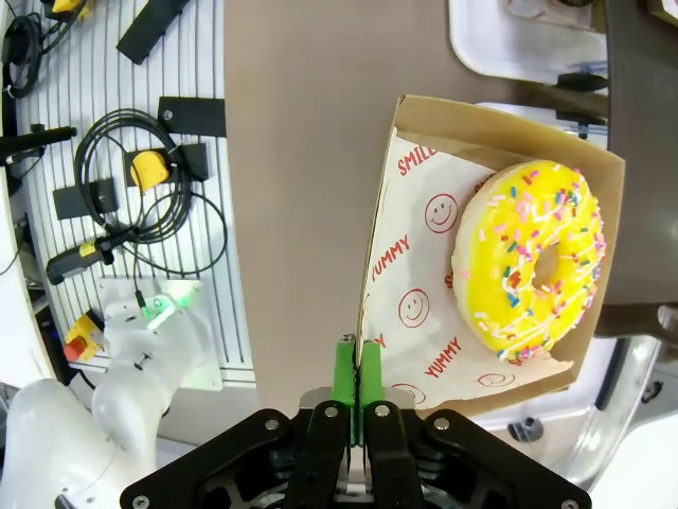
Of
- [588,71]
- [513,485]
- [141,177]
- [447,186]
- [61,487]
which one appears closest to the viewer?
[513,485]

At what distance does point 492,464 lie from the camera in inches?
3.23

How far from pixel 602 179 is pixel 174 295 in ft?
2.13

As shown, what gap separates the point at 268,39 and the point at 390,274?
1.180 feet

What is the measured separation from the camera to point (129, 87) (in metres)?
0.53

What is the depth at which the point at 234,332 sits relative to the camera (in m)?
0.68

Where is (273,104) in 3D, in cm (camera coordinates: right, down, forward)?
(-7.4, -17.8, 40.4)

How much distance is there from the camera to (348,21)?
1.208ft

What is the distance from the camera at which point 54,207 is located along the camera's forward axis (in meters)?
0.59

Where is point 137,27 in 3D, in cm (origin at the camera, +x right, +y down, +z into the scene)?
(-32.5, -37.8, 47.4)

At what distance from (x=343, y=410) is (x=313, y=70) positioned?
0.39 metres

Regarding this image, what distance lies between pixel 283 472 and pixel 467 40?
421mm

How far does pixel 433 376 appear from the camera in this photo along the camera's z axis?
0.508 feet

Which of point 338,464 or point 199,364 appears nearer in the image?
point 338,464

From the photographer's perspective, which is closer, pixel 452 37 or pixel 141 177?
pixel 452 37

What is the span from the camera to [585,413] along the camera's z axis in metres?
0.54

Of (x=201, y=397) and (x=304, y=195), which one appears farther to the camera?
(x=201, y=397)

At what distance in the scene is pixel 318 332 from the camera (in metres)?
0.50

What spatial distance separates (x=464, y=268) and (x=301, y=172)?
0.32 meters

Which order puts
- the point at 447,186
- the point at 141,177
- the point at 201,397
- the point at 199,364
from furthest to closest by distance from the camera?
the point at 201,397 → the point at 199,364 → the point at 141,177 → the point at 447,186

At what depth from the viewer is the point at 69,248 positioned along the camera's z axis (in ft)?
2.04

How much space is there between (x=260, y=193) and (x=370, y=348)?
341mm

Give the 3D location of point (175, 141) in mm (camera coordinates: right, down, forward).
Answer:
(-258, -190, 546)
